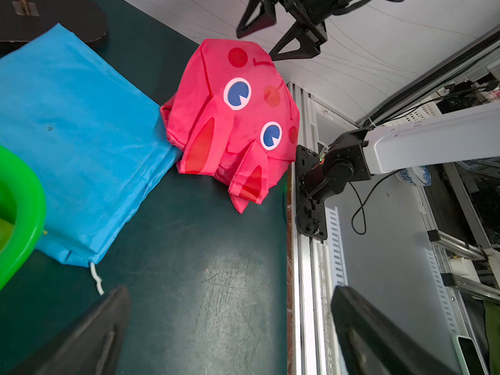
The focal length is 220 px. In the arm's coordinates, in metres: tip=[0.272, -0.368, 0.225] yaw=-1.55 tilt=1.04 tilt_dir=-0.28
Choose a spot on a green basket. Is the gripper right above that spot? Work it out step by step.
Green basket: pixel (9, 191)
Where the gripper would land: (155, 303)
Error right in the image ≈ -0.139 m
Error up in the image ≈ 0.074 m
Image right, in the arm's axes = (cos(yaw), sin(yaw)) = (cos(-1.55), sin(-1.55)) = (0.021, -1.000)
Image up, in the arm's axes = (-sin(yaw), cos(yaw)) = (1.000, 0.021)
Move = error right · image right + error up · image up = -0.139 · (0.021, -1.000) + 0.074 · (1.000, 0.021) = (0.071, 0.141) m
Target = tip + move = (0.272, -0.368) + (0.071, 0.141) = (0.343, -0.227) m
Length of the move = √(0.071² + 0.141²) = 0.158 m
Lined up (within 0.02 m)? 0.158 ≥ 0.02, so no
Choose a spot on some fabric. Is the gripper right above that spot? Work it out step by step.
Fabric: pixel (50, 102)
Where the gripper would land: (155, 303)
Error right in the image ≈ -0.166 m
Error up in the image ≈ 0.206 m
Image right, in the arm's axes = (cos(yaw), sin(yaw)) = (cos(-1.55), sin(-1.55)) = (0.021, -1.000)
Image up, in the arm's axes = (-sin(yaw), cos(yaw)) = (1.000, 0.021)
Move = error right · image right + error up · image up = -0.166 · (0.021, -1.000) + 0.206 · (1.000, 0.021) = (0.203, 0.170) m
Target = tip + move = (0.272, -0.368) + (0.203, 0.170) = (0.475, -0.198) m
Length of the move = √(0.203² + 0.170²) = 0.265 m
Lined up (within 0.02 m)? 0.265 ≥ 0.02, so no
